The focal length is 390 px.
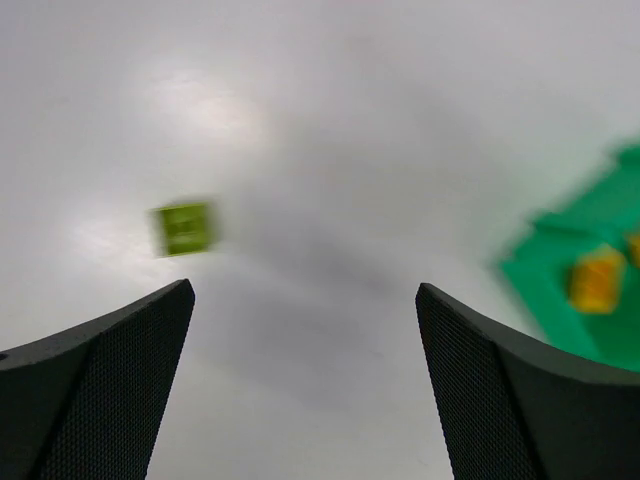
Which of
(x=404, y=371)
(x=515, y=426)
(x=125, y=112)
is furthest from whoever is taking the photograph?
(x=404, y=371)

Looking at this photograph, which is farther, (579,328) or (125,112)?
(579,328)

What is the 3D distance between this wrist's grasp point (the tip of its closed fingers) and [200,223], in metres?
0.13

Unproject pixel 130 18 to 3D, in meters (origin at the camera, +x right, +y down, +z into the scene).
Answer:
(-0.116, -0.138, 0.239)

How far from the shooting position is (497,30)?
27.8 cm

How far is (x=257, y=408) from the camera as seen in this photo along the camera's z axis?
0.30 metres

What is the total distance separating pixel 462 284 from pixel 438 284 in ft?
0.07

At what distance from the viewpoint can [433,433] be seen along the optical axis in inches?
12.97

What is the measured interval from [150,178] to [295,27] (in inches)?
5.42

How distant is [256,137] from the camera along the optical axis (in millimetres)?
263

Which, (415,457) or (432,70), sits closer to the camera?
(432,70)

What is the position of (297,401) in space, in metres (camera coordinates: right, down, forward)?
(-0.016, 0.124, 0.303)

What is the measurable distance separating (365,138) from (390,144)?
19mm

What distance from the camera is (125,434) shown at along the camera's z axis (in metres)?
0.10

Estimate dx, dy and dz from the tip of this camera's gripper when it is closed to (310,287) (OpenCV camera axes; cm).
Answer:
(0.0, 1.5, 13.9)

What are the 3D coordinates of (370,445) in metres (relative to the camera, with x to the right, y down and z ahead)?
(0.043, 0.168, 0.322)

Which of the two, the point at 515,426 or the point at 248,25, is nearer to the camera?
the point at 515,426

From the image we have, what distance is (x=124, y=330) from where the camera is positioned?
9.9 centimetres

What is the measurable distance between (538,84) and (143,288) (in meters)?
0.32

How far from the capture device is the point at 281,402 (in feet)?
0.99

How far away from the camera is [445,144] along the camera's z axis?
0.29m

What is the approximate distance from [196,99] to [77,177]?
0.300ft

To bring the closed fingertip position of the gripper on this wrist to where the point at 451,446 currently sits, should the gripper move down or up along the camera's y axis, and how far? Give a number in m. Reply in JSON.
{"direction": "down", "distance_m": 0.041}

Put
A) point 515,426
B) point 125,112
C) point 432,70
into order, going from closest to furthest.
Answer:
point 515,426 → point 125,112 → point 432,70

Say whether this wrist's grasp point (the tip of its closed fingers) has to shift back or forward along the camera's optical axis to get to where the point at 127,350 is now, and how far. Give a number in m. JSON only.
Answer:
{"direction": "back", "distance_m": 0.049}

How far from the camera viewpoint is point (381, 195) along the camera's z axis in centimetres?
28.5

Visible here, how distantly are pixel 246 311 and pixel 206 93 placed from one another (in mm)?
151
